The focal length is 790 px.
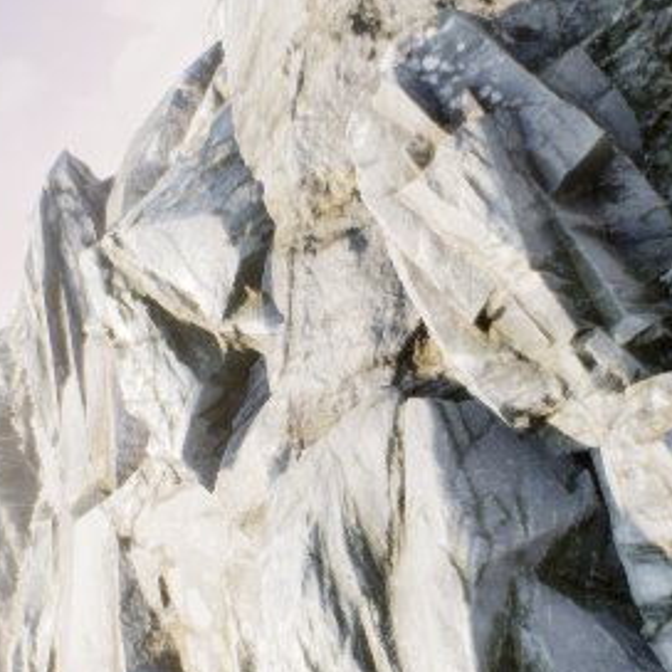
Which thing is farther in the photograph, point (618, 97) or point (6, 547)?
point (6, 547)

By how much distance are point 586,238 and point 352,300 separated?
362 centimetres

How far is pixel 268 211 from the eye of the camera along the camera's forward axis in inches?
476

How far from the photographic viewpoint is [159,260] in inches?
519

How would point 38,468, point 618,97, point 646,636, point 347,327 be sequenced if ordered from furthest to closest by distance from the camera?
point 38,468 → point 347,327 → point 618,97 → point 646,636

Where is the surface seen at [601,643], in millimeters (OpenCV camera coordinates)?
(2225, 2624, 6603)

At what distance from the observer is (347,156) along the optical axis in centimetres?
1063

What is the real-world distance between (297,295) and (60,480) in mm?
11685

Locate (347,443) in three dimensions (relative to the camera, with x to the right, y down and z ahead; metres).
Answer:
(0.11, 1.41, 10.03)

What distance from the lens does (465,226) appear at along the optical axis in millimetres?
7417

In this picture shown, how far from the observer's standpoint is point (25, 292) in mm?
21699

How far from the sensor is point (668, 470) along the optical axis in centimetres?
637

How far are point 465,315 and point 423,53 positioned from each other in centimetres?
263

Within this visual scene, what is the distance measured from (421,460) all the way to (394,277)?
2.47 metres

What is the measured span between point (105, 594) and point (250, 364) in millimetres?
6656

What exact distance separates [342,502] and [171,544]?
18.3 feet

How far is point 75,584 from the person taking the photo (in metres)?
16.7

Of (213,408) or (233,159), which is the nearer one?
(213,408)

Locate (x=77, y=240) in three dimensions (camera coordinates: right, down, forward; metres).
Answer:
(-6.29, -2.21, 19.03)

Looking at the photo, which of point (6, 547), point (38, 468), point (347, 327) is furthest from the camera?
point (38, 468)

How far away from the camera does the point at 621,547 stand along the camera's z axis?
22.9 feet

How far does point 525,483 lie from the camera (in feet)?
25.6

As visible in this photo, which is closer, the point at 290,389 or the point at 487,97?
the point at 487,97
